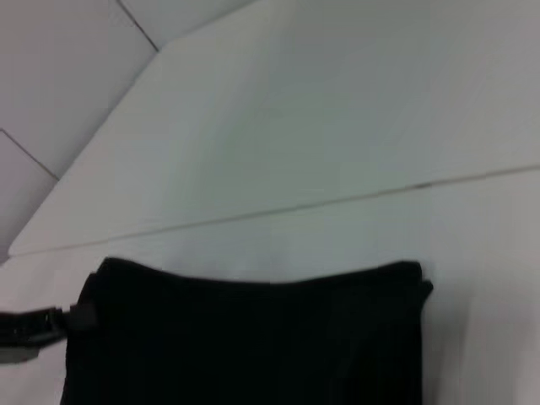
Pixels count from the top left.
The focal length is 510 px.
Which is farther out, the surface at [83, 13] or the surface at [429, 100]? The surface at [83, 13].
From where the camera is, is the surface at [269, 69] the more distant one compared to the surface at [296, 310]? Yes.
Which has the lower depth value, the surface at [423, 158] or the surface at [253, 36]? The surface at [423, 158].
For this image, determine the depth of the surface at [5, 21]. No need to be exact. 0.87 meters.
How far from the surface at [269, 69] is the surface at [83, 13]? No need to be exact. 0.48 meters.
